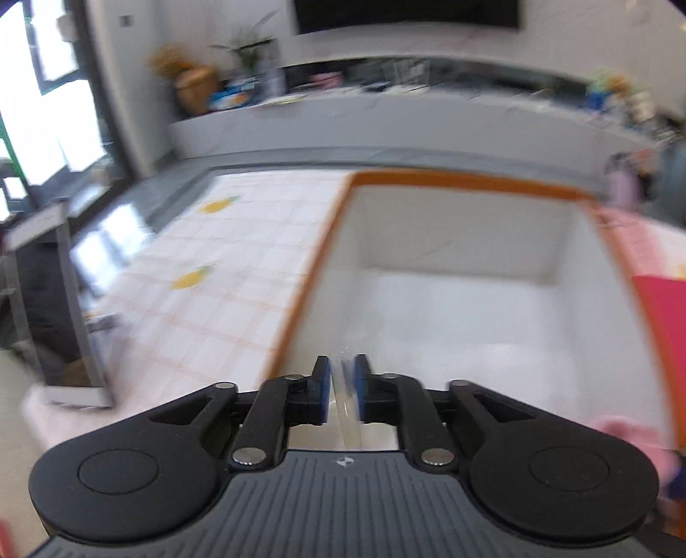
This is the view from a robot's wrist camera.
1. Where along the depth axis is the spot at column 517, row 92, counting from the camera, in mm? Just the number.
1268
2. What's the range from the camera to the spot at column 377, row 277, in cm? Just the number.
31.8
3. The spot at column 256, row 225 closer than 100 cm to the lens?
yes
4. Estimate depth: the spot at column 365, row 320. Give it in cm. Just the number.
28.4
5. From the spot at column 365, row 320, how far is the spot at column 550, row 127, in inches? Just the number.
57.7
